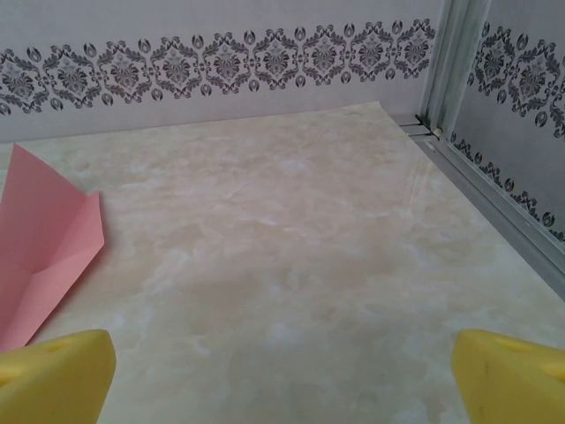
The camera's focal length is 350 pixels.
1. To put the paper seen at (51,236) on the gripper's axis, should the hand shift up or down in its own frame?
down
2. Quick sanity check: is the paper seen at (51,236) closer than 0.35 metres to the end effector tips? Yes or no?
yes
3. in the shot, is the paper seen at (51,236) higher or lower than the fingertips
higher
